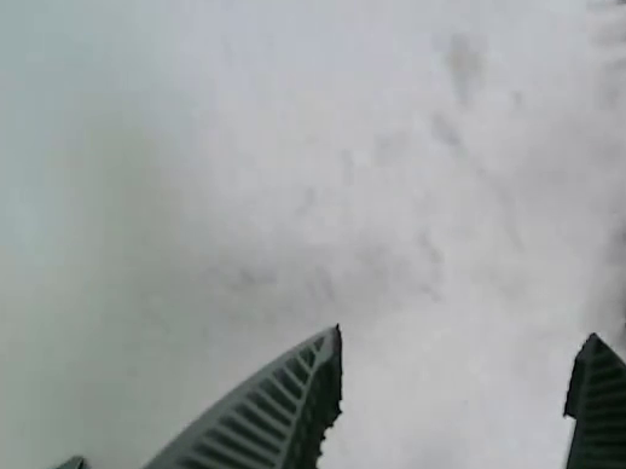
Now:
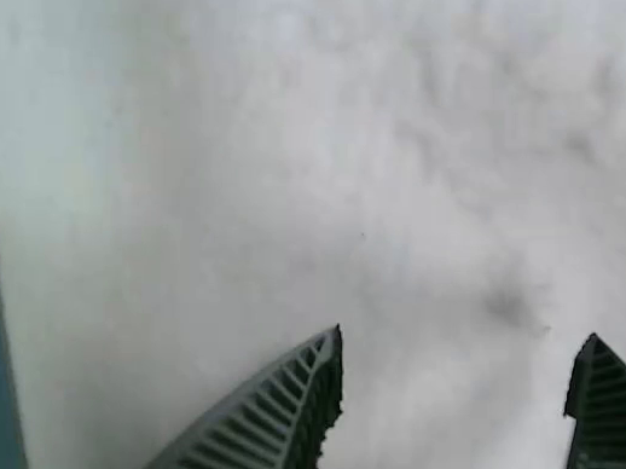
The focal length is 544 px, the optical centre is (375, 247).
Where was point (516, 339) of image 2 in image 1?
[442, 429]
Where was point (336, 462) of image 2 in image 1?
out of view
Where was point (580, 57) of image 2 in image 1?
[405, 242]
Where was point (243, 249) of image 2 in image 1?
hidden
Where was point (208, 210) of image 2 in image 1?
hidden
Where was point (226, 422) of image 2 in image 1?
on the gripper
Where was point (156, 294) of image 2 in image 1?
out of view
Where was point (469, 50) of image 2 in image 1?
[339, 260]
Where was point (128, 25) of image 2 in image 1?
[124, 316]
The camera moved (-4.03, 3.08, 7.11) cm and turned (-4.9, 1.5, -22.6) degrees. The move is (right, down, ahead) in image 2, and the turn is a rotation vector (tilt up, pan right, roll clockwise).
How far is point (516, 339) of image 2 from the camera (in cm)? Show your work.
In image 1: (442, 429)
Lens distortion: small
With the camera's turn undone = (442, 429) rotated by (4.9, -1.5, 22.6) degrees = (362, 388)
Shift in x = 362 - 516 = -154 px
Pixels from centre = 362 - 375 = -13 px
Depth = (focal length × move right - pixels from centre × move ahead) / shift = (544 × (-4.03) - (-13) × 7.11) / (-154) = (-2192.32 - (-92.43)) / (-154) = -2099.89 / (-154) = 13.6 cm
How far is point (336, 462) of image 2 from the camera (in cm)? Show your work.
In image 1: out of view, so can't triangulate
Depth ≈ 14.9 cm
